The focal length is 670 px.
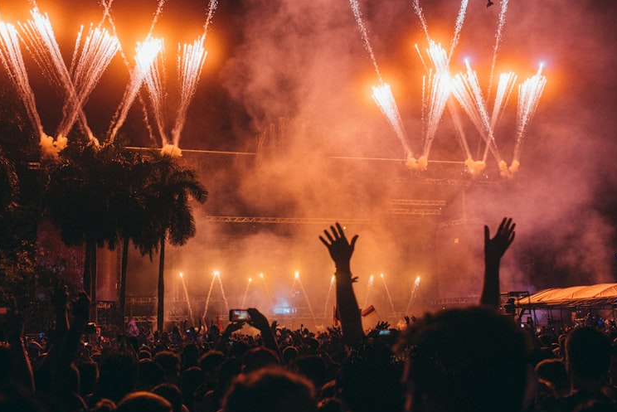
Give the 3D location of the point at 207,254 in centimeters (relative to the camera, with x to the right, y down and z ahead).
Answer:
(-835, 398, 5554)

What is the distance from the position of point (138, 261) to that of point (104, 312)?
7721mm

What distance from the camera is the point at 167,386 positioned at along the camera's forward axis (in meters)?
4.68

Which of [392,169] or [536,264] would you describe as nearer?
[536,264]

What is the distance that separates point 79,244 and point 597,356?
115ft

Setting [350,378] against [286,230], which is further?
[286,230]

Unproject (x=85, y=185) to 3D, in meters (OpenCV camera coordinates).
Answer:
(-12.03, -1.12, 35.85)

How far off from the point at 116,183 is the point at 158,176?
3083 millimetres

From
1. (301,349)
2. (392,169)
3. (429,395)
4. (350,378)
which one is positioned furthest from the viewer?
(392,169)

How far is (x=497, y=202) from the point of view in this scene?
49.2 metres

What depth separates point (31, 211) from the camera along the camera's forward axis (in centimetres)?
3888

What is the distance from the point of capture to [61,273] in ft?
149

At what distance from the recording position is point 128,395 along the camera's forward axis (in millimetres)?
3189

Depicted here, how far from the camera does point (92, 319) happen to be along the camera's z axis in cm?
3460

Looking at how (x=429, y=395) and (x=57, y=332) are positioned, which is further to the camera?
(x=57, y=332)

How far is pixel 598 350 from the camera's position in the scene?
14.6 feet

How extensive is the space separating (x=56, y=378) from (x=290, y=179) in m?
51.1

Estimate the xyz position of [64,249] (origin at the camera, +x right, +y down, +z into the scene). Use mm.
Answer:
(-16967, 3056, 46183)

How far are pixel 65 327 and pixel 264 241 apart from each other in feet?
171

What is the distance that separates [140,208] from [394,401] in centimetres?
3492

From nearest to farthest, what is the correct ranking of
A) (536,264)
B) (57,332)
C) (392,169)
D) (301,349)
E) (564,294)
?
(57,332) < (301,349) < (564,294) < (536,264) < (392,169)

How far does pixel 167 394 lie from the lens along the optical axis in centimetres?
466

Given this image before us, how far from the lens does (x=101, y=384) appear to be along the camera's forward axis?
530cm
